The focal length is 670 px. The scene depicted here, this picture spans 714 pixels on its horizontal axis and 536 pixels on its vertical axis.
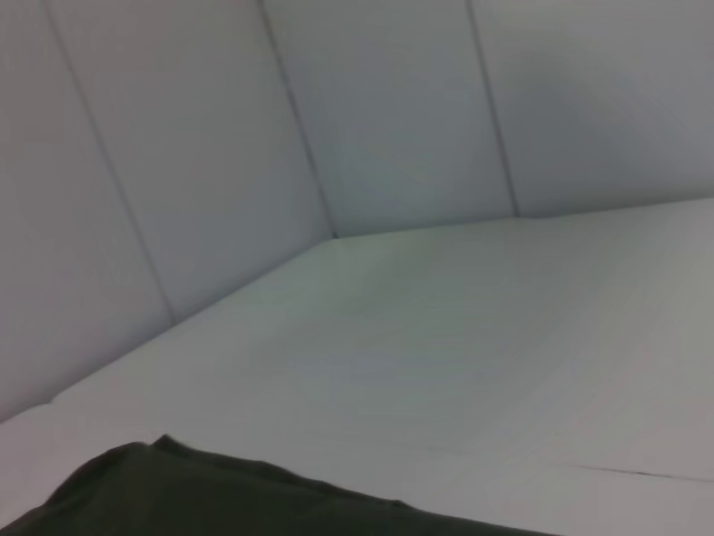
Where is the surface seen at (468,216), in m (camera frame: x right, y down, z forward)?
(0.166, -0.088, 1.075)

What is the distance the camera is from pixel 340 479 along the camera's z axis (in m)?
0.476

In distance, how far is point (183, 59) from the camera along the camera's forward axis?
3.400ft

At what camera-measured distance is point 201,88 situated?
105.9 centimetres

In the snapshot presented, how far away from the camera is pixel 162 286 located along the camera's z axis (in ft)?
3.283

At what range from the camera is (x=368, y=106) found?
1.102 metres

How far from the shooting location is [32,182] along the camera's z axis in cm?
86.0

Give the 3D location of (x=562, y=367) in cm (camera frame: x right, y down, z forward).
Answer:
(16.0, 7.8, 54.5)

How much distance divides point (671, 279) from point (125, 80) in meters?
0.753

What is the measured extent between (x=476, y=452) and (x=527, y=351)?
0.156 meters

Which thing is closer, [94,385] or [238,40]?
[94,385]

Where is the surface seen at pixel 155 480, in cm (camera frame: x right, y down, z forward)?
(-16.9, 17.0, 55.3)

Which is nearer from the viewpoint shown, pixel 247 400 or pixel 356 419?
pixel 356 419

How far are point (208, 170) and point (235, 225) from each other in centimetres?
9.9

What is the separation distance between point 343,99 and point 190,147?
0.868 feet

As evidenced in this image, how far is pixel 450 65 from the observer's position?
0.987 meters

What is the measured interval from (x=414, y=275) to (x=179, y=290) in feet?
1.205

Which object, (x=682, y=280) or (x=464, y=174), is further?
(x=464, y=174)

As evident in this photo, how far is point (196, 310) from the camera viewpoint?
104.5cm

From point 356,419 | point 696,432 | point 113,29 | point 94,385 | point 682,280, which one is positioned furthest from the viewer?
point 113,29

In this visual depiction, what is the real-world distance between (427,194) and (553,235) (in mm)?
266

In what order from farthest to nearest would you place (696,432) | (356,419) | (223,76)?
(223,76)
(356,419)
(696,432)

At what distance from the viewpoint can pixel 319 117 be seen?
1173 millimetres
